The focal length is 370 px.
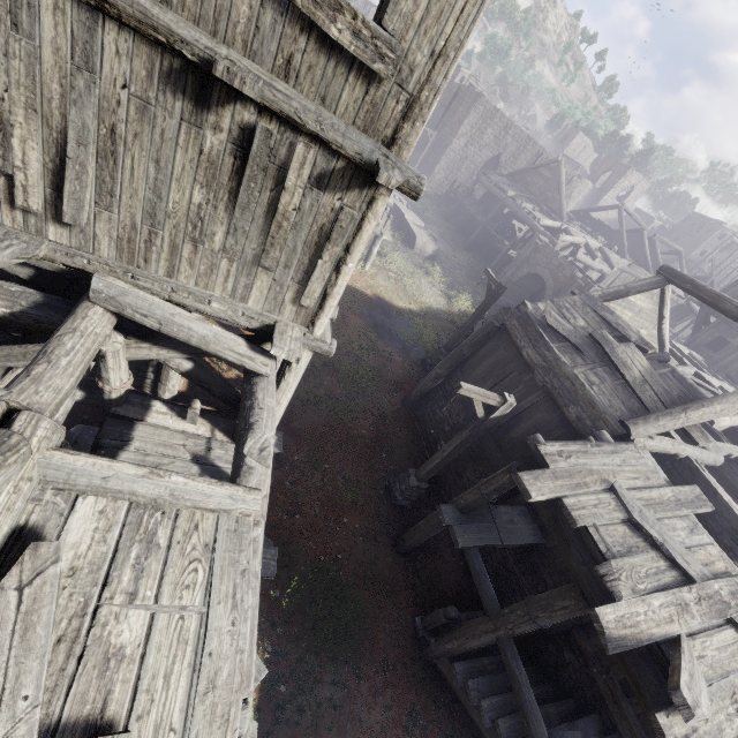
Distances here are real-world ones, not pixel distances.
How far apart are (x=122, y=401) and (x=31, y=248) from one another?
2.99m

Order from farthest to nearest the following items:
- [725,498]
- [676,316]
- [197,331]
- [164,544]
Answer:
[676,316] → [725,498] → [197,331] → [164,544]

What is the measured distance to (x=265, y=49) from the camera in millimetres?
3680

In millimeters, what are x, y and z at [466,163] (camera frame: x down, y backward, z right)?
(-21005, -37656, 9944)

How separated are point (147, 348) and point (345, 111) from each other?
175 inches

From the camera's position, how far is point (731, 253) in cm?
5400

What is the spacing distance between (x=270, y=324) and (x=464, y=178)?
39898 mm

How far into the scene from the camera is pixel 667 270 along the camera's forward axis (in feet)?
38.8

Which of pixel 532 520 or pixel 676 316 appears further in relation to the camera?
pixel 676 316

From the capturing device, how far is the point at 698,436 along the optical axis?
797 centimetres

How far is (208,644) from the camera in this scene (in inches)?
126

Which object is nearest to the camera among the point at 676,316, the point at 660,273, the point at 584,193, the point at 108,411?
the point at 108,411

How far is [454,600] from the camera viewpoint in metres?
9.60

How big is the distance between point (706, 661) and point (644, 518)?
1879 mm

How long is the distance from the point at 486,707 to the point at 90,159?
10.3 meters

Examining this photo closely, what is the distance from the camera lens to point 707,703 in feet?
13.9

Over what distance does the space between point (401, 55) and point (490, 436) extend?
9.20 metres

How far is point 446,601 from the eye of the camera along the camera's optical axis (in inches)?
372

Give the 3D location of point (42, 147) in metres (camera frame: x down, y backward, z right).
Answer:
(-2.37, -3.93, -3.48)

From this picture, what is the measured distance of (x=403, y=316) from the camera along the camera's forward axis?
18562mm

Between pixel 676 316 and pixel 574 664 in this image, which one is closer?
pixel 574 664

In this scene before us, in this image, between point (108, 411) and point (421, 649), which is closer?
point (108, 411)

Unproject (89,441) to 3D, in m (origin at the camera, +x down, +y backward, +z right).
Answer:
(1.18, -6.06, -4.59)
